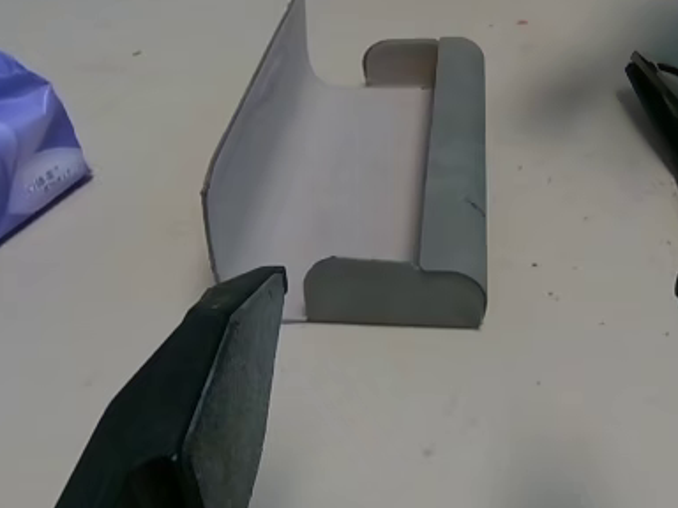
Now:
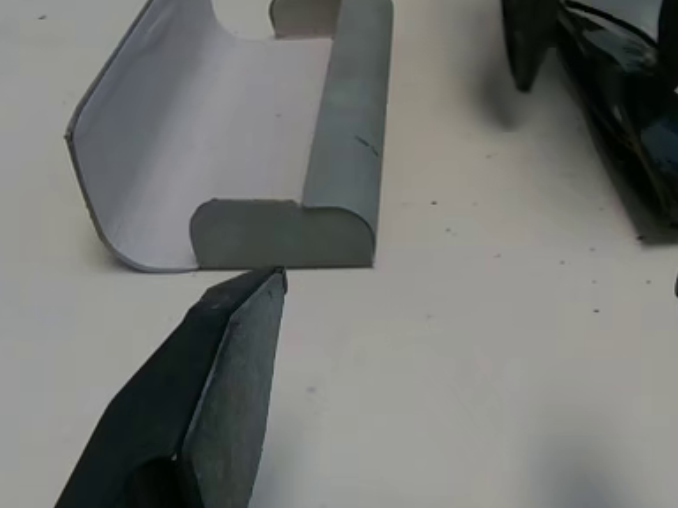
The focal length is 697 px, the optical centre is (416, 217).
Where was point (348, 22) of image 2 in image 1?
[446, 77]
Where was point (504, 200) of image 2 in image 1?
[605, 266]
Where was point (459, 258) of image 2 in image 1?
[566, 324]
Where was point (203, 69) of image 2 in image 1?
[301, 116]
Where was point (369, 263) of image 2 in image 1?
[477, 325]
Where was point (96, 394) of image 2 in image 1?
hidden
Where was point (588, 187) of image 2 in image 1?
out of view
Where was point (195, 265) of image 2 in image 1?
[304, 317]
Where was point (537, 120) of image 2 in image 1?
[634, 185]
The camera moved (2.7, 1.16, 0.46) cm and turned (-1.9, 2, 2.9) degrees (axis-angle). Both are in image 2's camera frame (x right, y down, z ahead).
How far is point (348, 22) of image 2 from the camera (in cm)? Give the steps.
In image 1: (446, 77)
Lens distortion: small
With the camera's turn undone = (446, 77) rotated by (1.9, -2, -2.9) degrees = (414, 52)
Disparity in x = 414 − 348 = 66 px
Pixels from centre = 414 − 416 = -2 px
Depth = (focal length × move right − pixels from centre × move ahead) ÷ disparity = (697 × 2.7 − (-2) × 0.46) ÷ 66 = (1881.9 − (-0.92)) ÷ 66 = 1882.82 ÷ 66 = 28.5 cm
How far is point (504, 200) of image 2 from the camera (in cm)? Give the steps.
In image 1: (605, 266)
Lens distortion: small
With the camera's turn undone = (605, 266) rotated by (1.9, -2, -2.9) degrees = (580, 234)
Disparity in x = 580 − 504 = 76 px
Pixels from centre = 580 − 416 = 164 px
Depth = (focal length × move right − pixels from centre × move ahead) ÷ disparity = (697 × 2.7 − 164 × 0.46) ÷ 76 = (1881.9 − 75.44) ÷ 76 = 1806.46 ÷ 76 = 23.8 cm
